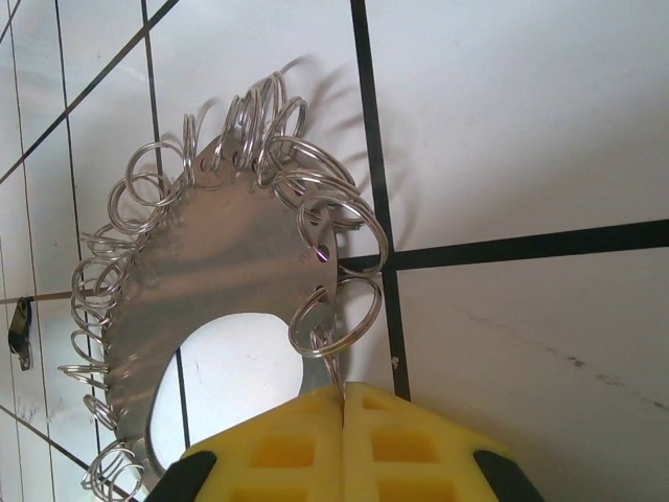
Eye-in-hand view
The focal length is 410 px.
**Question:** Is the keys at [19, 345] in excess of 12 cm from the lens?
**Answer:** yes

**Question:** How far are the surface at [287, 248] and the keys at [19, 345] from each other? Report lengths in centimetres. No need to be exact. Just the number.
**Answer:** 31

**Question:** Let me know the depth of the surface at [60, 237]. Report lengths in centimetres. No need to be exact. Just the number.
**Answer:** 25

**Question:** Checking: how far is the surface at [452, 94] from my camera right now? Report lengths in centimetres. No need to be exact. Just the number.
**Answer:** 8

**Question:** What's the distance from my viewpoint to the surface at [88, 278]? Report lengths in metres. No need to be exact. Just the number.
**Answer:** 0.22

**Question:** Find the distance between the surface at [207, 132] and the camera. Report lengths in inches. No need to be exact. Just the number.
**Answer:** 5

